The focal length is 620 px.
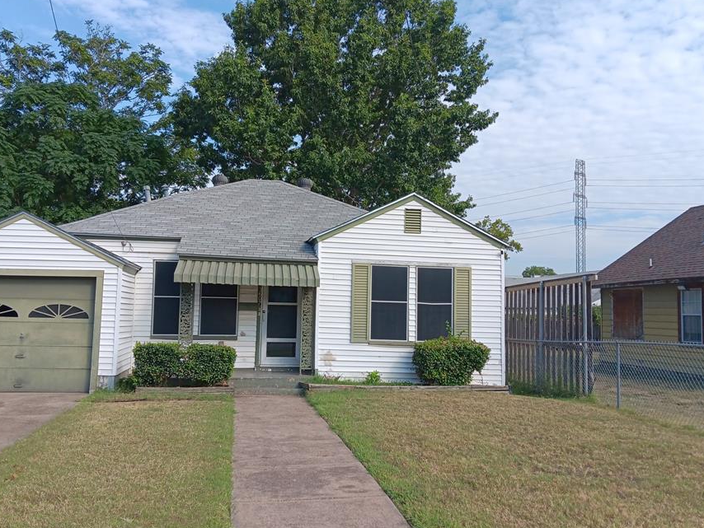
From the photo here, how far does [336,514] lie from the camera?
5.02 m

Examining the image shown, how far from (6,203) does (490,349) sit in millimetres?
16630

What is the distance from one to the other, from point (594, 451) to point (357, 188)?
18702 millimetres

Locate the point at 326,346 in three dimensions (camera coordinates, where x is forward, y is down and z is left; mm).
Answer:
(12870, 1725, 545)

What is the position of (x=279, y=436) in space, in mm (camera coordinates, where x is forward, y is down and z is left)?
(7995, 2254, 950)

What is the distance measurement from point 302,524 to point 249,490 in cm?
99

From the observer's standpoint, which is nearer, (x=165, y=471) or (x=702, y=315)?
(x=165, y=471)

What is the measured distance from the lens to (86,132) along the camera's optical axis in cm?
2233

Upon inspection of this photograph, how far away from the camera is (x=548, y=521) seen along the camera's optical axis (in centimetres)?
469

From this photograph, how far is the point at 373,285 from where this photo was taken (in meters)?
13.2

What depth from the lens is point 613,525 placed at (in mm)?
4629

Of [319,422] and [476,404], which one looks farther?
[476,404]

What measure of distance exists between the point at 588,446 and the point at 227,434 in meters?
4.42

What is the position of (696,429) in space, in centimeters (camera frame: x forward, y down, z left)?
(857, 230, -477)

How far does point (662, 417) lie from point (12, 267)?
1131cm

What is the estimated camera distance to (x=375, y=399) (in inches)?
421

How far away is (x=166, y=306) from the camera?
1326 cm

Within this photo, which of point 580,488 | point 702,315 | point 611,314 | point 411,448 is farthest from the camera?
point 611,314

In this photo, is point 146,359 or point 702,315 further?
point 702,315

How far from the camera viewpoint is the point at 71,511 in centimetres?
476

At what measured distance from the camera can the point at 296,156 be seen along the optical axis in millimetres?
24920

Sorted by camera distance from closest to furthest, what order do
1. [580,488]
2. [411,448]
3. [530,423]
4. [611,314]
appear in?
1. [580,488]
2. [411,448]
3. [530,423]
4. [611,314]

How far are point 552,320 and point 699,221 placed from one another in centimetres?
948
